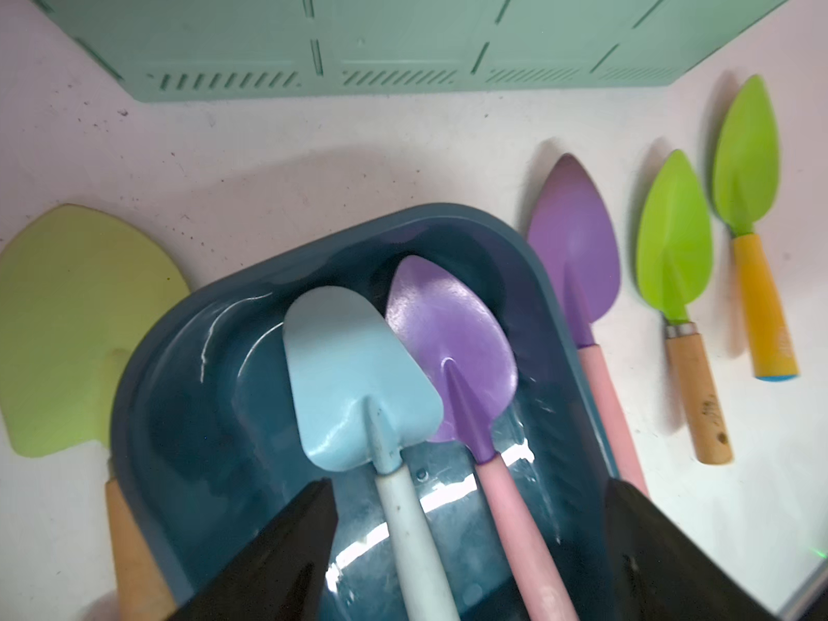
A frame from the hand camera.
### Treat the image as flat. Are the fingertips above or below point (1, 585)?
above

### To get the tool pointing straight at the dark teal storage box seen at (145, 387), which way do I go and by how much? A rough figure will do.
left: 105 mm, up: 14 mm

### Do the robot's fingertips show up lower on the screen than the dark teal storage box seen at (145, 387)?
yes

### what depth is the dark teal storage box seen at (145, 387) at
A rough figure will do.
114 mm

